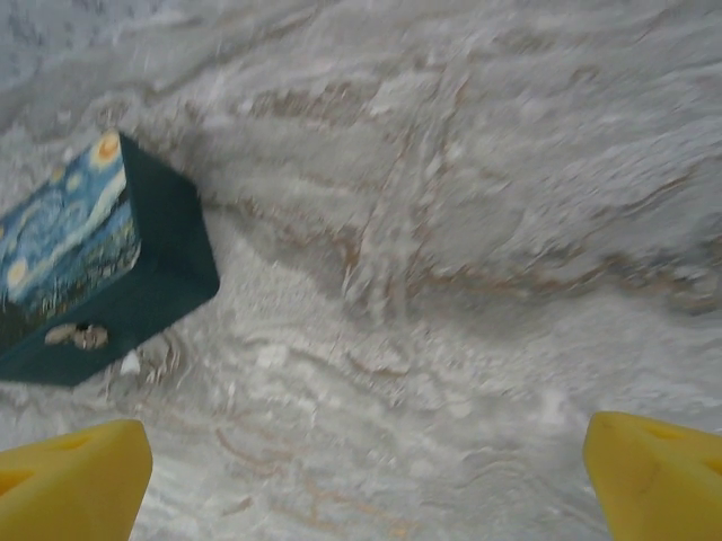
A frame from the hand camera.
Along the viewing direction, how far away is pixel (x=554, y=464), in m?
0.205 meters
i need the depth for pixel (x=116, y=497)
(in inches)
3.3 inches
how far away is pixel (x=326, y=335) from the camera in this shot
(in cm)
27.8 centimeters
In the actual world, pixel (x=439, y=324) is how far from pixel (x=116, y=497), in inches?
7.5 inches
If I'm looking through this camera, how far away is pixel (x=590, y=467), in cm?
9.4 centimeters
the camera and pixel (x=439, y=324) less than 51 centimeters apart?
yes
